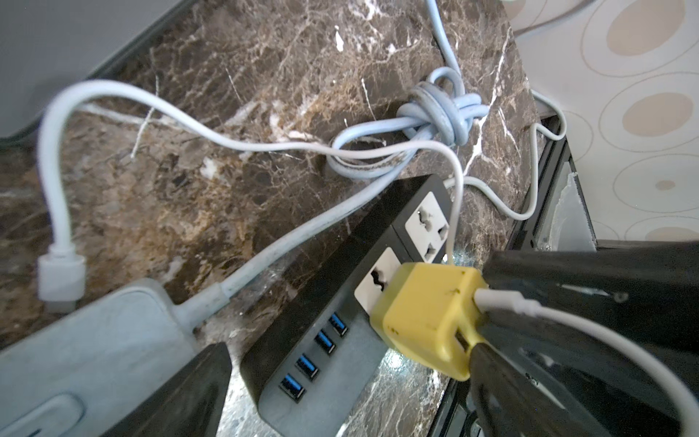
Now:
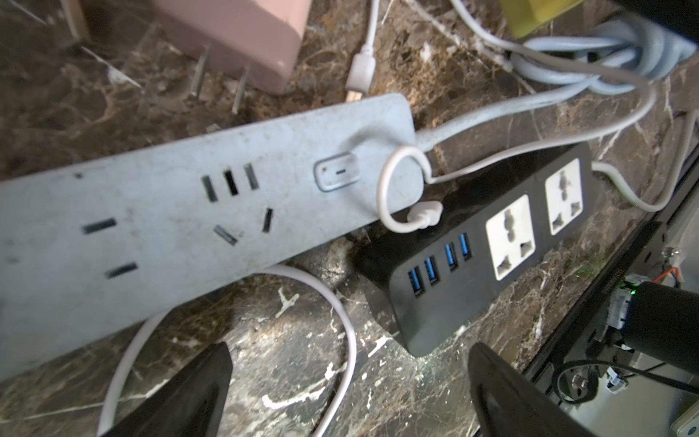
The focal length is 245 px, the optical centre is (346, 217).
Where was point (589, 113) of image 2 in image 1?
[431, 158]
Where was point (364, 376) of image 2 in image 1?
out of view
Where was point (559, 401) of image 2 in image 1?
[476, 436]
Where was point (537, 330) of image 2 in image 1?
[435, 380]
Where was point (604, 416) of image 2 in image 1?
hidden
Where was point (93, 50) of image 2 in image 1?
out of view
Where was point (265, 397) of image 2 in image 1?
out of view
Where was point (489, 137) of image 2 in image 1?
hidden
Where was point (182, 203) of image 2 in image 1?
out of view
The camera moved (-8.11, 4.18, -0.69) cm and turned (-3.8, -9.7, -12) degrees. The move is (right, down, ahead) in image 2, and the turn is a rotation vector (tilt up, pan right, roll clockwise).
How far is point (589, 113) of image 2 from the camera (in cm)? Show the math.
Same point in image 1: (431, 158)
Lens distortion: small
Corrected for the turn = (431, 158) rotated by (3.8, 9.7, 12) degrees = (496, 161)
Disparity in x = 496 - 589 = -93 px
Pixels from centre = 496 - 346 = 150 px
Depth = (focal length * move right - pixels from centre * move ahead) / disparity = (245 * (-8.11) - 150 * (-0.69)) / (-93) = (-1986.95 - (-103.5)) / (-93) = -1883.45 / (-93) = 20.3 cm
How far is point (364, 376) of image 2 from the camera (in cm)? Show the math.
Same point in image 1: out of view, so can't triangulate
Depth ≈ 14.2 cm
